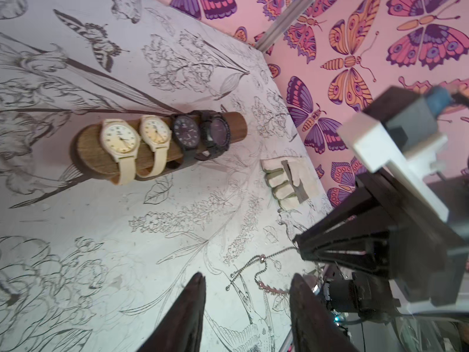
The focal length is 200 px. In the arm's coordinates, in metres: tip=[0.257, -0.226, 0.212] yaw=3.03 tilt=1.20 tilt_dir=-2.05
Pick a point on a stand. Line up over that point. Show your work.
Stand: pixel (88, 152)
Where the gripper would land: (124, 301)
Offset right in the image ≈ -0.084 m
Offset up in the image ≈ 0.098 m
Image right, in the arm's axes = (cos(yaw), sin(yaw)) = (cos(3.03), sin(3.03)) = (-0.994, 0.111)
Image up, in the arm's axes = (-sin(yaw), cos(yaw)) = (-0.111, -0.994)
Move = offset right × image right + offset up × image up = -0.084 × (-0.994, 0.111) + 0.098 × (-0.111, -0.994) = (0.073, -0.107) m
New position = tip + move = (0.257, -0.226) + (0.073, -0.107) = (0.330, -0.333) m
Distance to move = √(0.073² + (-0.107)²) = 0.130 m
Lined up before the move (within 0.02 m)? 0.130 ≥ 0.02, so no
